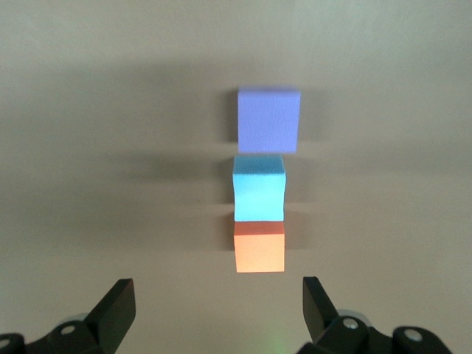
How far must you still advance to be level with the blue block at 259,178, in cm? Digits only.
15.8

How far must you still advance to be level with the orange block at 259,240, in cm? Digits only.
18.7

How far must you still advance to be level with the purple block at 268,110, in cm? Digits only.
13.1

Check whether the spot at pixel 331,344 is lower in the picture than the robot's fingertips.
yes

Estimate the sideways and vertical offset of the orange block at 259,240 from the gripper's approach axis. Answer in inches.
1.6 right and 1.5 down

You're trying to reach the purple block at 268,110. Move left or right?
right

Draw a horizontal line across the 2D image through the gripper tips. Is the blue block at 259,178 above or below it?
above

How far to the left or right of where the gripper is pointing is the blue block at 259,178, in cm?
3.7 right

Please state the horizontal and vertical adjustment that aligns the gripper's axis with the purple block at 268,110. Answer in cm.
4.2 right and 11.1 up

